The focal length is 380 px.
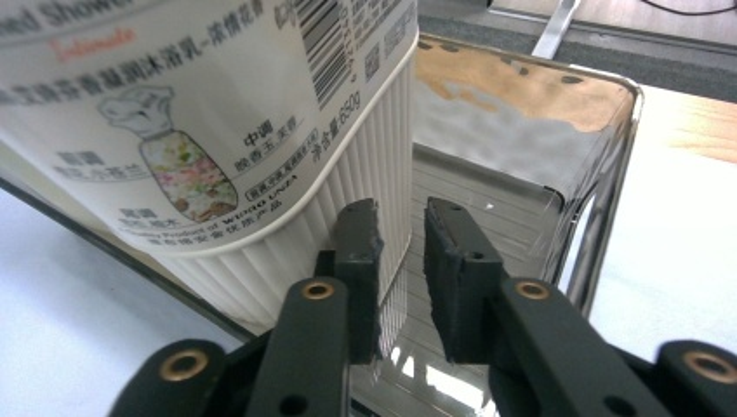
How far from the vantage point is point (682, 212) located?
0.651ft

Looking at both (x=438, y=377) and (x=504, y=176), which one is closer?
(x=438, y=377)

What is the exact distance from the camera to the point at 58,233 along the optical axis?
22.6 centimetres

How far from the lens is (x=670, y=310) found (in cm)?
17.2

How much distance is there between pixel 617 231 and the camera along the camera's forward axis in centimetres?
19.5

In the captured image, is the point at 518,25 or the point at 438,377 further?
the point at 518,25

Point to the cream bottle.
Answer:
(200, 131)

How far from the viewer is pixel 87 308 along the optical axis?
0.196 m

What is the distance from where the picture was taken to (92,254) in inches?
8.45

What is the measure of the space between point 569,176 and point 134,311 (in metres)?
0.236

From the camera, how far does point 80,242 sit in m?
0.221

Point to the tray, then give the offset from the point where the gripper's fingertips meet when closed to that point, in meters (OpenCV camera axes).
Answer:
(600, 200), offset (0.071, -0.011, 0.016)

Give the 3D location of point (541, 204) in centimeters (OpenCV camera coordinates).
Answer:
(9.6, -0.3, 20.7)

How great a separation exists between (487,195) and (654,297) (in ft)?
0.299

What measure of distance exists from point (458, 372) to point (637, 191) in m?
0.143

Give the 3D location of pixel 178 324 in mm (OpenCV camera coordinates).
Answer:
(-94, 57, 187)

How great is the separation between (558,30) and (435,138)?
136.0cm

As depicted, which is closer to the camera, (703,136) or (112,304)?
(112,304)

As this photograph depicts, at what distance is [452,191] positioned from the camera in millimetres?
218
